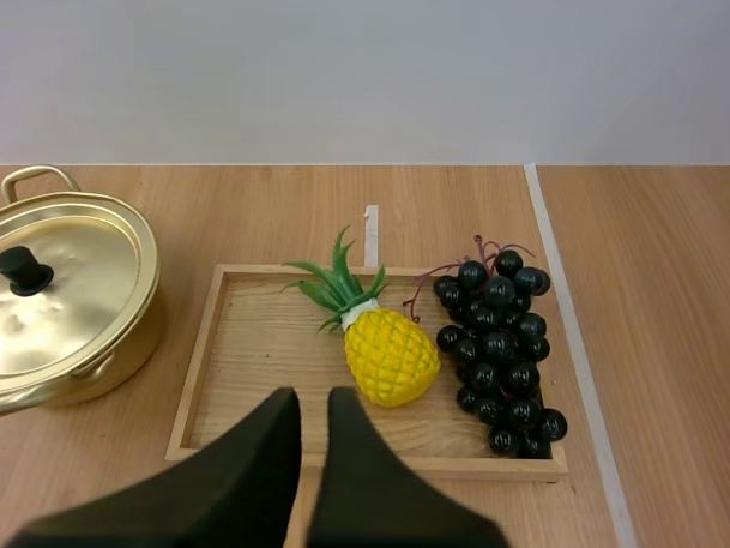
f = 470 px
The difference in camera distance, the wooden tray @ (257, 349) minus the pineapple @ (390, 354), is 7 centimetres.
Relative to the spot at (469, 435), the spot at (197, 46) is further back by 7 centimetres.
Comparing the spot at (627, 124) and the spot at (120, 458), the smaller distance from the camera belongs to the spot at (120, 458).
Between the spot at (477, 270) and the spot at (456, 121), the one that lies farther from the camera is the spot at (456, 121).
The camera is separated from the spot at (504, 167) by 48 centimetres.
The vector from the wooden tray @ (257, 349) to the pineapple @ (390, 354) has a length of 12 centimetres.
